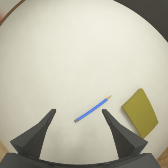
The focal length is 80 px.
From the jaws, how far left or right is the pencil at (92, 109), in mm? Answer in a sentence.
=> The sideways correction needed to align the end effector with the pencil at (92, 109) is 37 millimeters right.
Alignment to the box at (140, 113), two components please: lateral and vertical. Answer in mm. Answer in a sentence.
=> Centering the claw on the box at (140, 113) means moving it 192 millimeters right and 60 millimeters down.
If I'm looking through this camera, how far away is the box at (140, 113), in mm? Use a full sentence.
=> The distance from the camera to the box at (140, 113) comes out to 193 millimeters.
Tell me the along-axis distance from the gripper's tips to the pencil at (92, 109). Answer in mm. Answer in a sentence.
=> The fingertips would draw level with the pencil at (92, 109) after a forward move of 87 millimeters.
